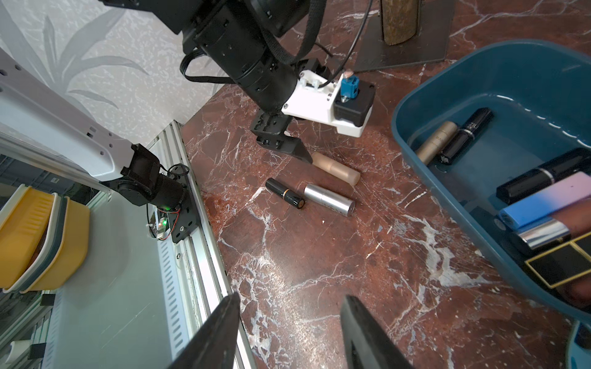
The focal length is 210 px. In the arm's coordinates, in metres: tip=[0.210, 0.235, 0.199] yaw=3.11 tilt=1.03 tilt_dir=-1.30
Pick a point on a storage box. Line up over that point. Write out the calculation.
Storage box: pixel (518, 64)
Going straight down, the gripper lands at: (361, 307)
Error right in the image ≈ 0.213 m
Error up in the image ≈ 0.225 m
Image right, in the arm's axes = (cos(yaw), sin(yaw)) = (cos(3.11), sin(3.11)) = (-1.000, 0.032)
Image up, in the arm's axes = (-sin(yaw), cos(yaw)) = (-0.032, -1.000)
Move = error right × image right + error up × image up = 0.213 × (-1.000, 0.032) + 0.225 × (-0.032, -1.000) = (-0.220, -0.218) m
Goal = tip + move = (0.210, 0.235) + (-0.220, -0.218) = (-0.010, 0.017) m
Distance to move = √((-0.220)² + (-0.218)²) = 0.310 m
Lined up before the move (within 0.02 m)? 0.310 ≥ 0.02, so no
